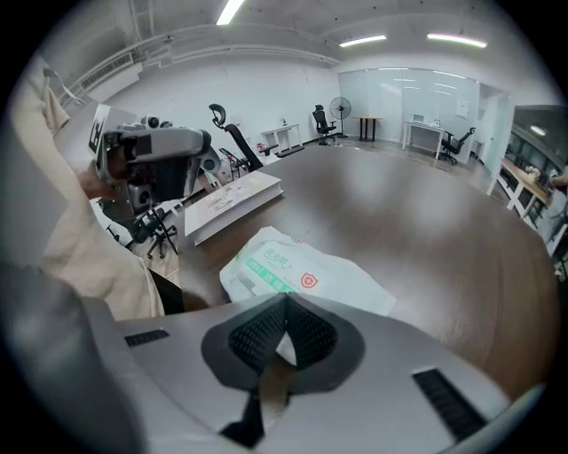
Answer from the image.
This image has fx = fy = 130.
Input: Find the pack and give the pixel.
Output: column 306, row 275
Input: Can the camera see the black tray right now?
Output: No
